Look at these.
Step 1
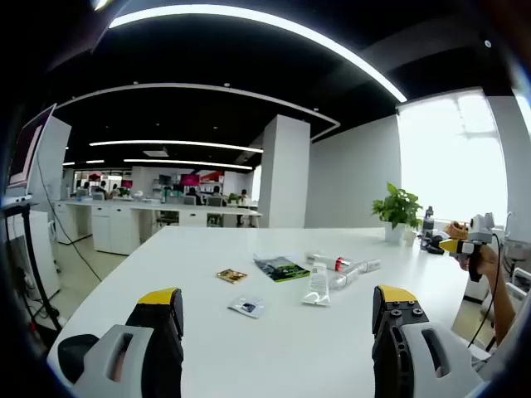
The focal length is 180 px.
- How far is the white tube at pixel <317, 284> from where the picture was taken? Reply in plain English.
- The photo places the white tube at pixel <317, 284> at a depth of 0.369 m.
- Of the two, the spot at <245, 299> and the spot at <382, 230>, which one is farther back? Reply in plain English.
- Ranking the spot at <245, 299> and the spot at <382, 230> by depth, the farther comes out as the spot at <382, 230>.
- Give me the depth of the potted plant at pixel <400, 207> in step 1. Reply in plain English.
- Along the camera's viewing axis, the potted plant at pixel <400, 207> in step 1 is 0.884 m out.
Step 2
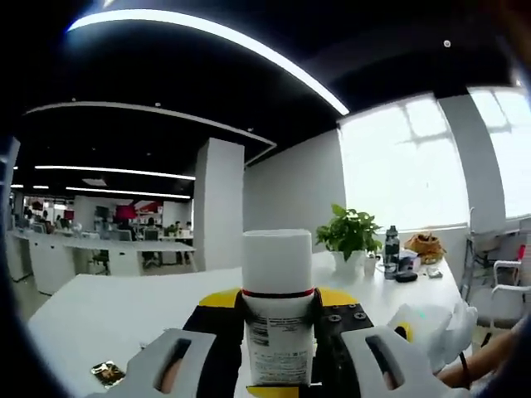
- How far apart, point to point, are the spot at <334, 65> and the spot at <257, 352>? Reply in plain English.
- The distance of the spot at <334, 65> from the spot at <257, 352> is about 2.438 m.
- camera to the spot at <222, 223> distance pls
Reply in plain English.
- The distance between the lens and the spot at <222, 223> is 2.729 m.
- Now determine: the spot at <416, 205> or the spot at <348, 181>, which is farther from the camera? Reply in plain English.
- Given the spot at <416, 205> and the spot at <348, 181>, the farther one from the lens is the spot at <348, 181>.
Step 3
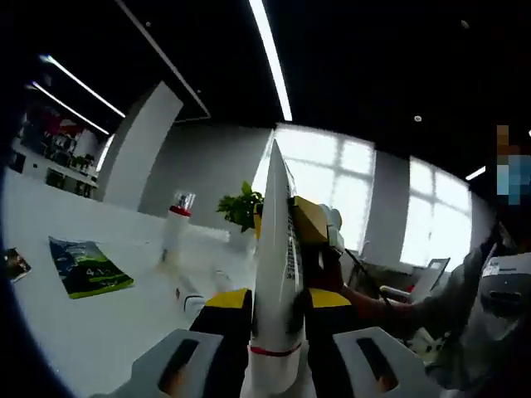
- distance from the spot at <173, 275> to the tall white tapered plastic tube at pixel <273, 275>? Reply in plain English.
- The estimated distance from the tall white tapered plastic tube at pixel <273, 275> to the spot at <173, 275> is 0.289 m.
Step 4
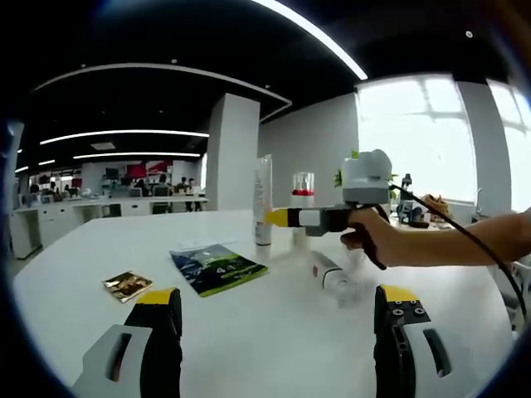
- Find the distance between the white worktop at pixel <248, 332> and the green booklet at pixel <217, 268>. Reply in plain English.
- The white worktop at pixel <248, 332> and the green booklet at pixel <217, 268> are 0.140 m apart.
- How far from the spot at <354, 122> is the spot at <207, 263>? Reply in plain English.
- Taking depth into account, the spot at <207, 263> and the spot at <354, 122> are 2.605 m apart.
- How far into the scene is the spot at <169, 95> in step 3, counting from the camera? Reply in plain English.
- The spot at <169, 95> in step 3 sits 2.122 m from the camera.
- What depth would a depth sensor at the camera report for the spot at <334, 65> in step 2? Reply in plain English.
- Along the camera's viewing axis, the spot at <334, 65> in step 2 is 1.510 m out.
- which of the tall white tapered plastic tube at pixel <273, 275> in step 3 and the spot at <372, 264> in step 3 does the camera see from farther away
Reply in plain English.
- For the tall white tapered plastic tube at pixel <273, 275> in step 3 versus the spot at <372, 264> in step 3, the deeper object is the spot at <372, 264> in step 3.
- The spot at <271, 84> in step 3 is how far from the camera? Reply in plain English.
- Measured from the camera, the spot at <271, 84> in step 3 is 2.055 m away.
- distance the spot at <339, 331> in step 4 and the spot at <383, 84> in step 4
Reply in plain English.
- The estimated distance from the spot at <383, 84> in step 4 to the spot at <339, 331> in step 4 is 2.954 m.
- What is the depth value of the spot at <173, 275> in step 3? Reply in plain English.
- Relative to the camera, the spot at <173, 275> in step 3 sits at a depth of 0.287 m.
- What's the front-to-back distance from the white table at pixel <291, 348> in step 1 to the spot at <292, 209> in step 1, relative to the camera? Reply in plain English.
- Depth-wise, the spot at <292, 209> in step 1 exceeds the white table at pixel <291, 348> in step 1 by 2.913 m.
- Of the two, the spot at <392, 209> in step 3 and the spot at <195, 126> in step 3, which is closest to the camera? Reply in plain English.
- Of the spot at <392, 209> in step 3 and the spot at <195, 126> in step 3, the one in front from the camera's view is the spot at <392, 209> in step 3.
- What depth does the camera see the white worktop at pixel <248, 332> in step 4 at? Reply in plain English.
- From the lens, the white worktop at pixel <248, 332> in step 4 is about 0.134 m away.
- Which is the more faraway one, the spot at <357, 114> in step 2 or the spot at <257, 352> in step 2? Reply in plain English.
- Comparing the spot at <357, 114> in step 2 with the spot at <257, 352> in step 2, the object at greater depth is the spot at <357, 114> in step 2.
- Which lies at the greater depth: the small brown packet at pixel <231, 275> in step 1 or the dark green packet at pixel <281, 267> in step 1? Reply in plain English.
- Checking the small brown packet at pixel <231, 275> in step 1 against the dark green packet at pixel <281, 267> in step 1, the farther from the camera turns out to be the dark green packet.
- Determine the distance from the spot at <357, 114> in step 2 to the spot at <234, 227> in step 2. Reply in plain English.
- The vector from the spot at <357, 114> in step 2 to the spot at <234, 227> in step 2 has a length of 2.683 m.
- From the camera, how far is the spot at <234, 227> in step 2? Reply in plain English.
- The z-distance from the camera to the spot at <234, 227> in step 2 is 2.843 m.
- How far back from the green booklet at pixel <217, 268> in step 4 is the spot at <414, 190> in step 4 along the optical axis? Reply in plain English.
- The depth gap between the green booklet at pixel <217, 268> in step 4 and the farther spot at <414, 190> in step 4 is 1.371 m.
